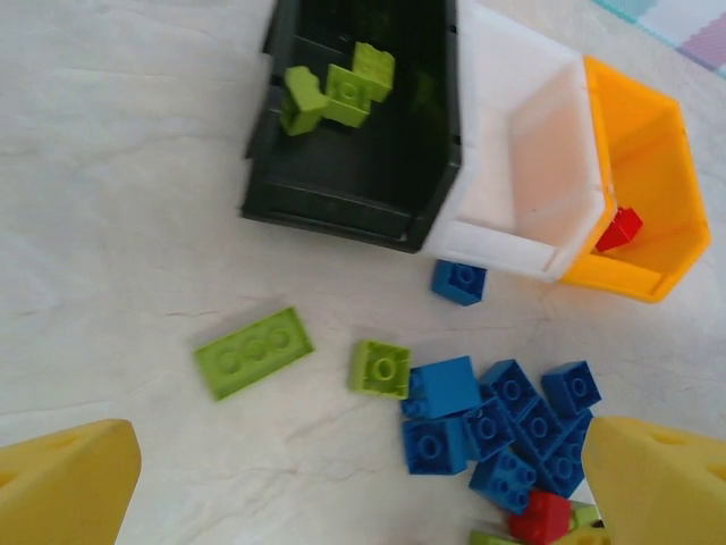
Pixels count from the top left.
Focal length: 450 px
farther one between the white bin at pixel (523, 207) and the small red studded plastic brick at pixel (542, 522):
the white bin
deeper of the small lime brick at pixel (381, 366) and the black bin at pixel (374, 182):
the black bin
